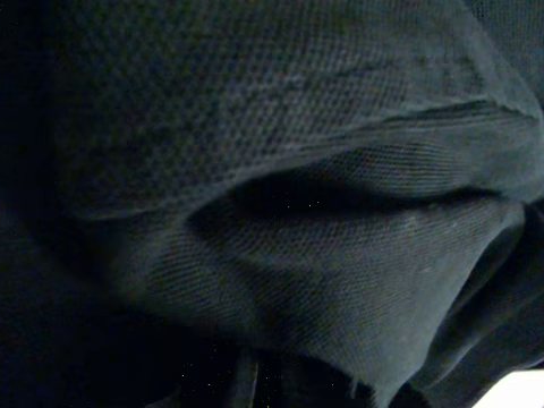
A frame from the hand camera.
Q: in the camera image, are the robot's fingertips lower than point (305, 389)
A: No
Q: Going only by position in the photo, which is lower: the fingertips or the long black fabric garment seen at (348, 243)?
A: The fingertips
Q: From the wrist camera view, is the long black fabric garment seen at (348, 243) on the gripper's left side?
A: No
